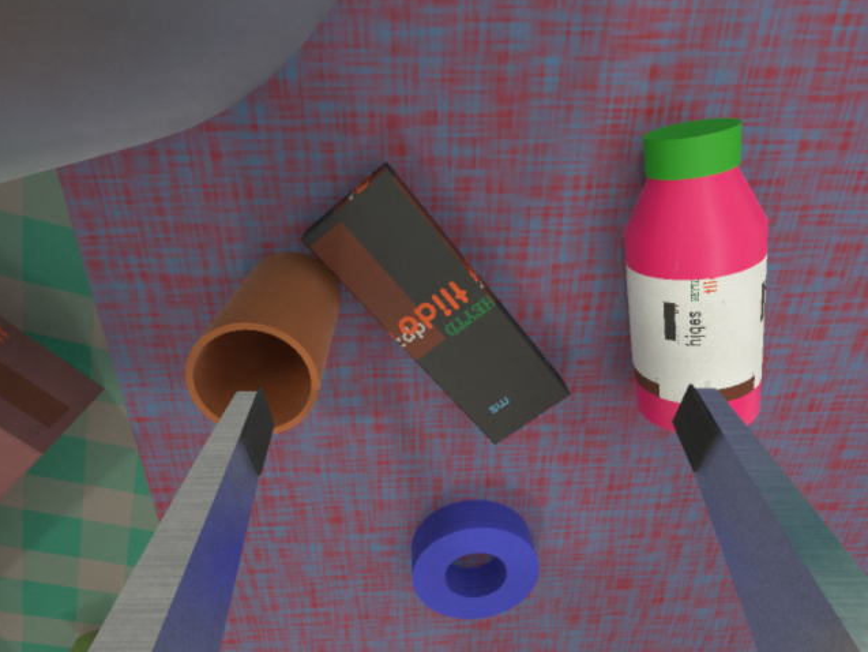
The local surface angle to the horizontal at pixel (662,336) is 52 degrees.
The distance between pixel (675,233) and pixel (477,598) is 8.2 inches.
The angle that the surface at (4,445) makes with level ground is 0 degrees.
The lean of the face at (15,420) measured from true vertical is 0 degrees.
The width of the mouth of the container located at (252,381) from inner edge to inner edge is 1.4 inches.
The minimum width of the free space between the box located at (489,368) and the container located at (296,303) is 0.2 inches.
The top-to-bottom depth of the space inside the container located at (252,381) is 2.6 inches.
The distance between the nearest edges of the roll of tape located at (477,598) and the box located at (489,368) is 1.8 inches.
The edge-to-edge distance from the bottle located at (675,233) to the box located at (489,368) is 1.1 inches.
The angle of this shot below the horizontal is 65 degrees.
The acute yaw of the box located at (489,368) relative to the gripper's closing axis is 52 degrees.
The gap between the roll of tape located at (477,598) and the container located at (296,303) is 4.5 inches.
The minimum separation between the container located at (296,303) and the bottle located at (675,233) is 4.4 inches.
